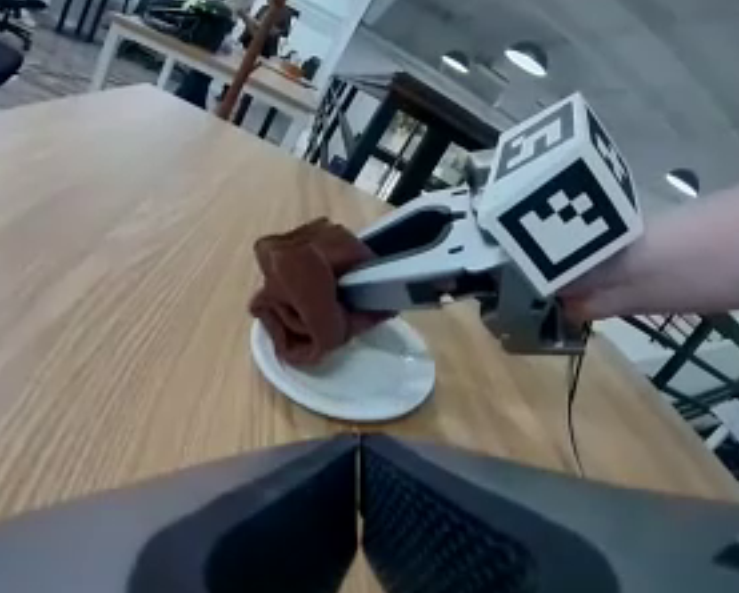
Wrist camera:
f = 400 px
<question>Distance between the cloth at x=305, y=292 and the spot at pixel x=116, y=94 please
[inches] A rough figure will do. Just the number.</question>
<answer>21</answer>
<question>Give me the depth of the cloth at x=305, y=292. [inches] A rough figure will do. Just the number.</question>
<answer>10</answer>
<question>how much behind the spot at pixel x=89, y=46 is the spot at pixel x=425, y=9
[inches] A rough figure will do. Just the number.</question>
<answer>55</answer>
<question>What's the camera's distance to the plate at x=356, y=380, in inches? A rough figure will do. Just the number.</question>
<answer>12</answer>
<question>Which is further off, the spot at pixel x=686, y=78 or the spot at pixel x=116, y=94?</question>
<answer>spot at pixel x=686, y=78</answer>
